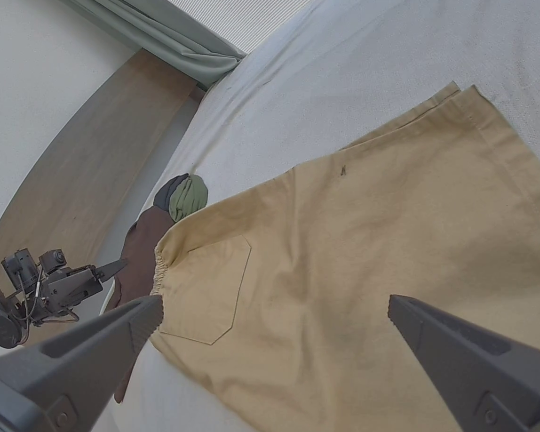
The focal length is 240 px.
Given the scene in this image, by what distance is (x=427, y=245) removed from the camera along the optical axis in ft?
0.480

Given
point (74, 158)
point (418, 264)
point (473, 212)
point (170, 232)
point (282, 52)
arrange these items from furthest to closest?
point (74, 158) → point (282, 52) → point (170, 232) → point (418, 264) → point (473, 212)

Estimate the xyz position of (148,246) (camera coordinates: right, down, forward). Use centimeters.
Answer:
(-27.0, 7.3, 51.5)

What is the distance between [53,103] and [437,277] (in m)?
1.344

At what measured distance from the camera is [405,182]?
170 mm

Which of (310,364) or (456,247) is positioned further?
(310,364)

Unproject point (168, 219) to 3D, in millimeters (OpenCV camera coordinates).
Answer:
(-229, 11, 531)

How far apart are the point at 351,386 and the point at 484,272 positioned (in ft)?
0.336

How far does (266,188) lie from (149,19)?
4.095 ft

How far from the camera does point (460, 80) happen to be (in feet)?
0.535

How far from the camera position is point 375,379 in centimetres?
12.7

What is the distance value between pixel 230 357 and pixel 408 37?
0.411m

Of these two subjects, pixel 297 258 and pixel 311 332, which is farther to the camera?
pixel 297 258

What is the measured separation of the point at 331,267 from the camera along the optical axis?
18.5cm

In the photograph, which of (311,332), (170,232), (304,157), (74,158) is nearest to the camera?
(311,332)

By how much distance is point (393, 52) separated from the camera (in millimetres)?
249

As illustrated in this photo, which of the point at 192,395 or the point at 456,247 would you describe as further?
the point at 192,395

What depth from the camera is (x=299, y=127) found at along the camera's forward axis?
0.340 metres

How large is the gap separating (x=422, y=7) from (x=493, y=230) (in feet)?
1.136

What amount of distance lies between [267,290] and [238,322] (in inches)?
1.65

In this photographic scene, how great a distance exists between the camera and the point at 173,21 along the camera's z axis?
0.907 m

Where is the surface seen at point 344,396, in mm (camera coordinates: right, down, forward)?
(45, 113, 132)

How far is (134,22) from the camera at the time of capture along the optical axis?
2.863 ft
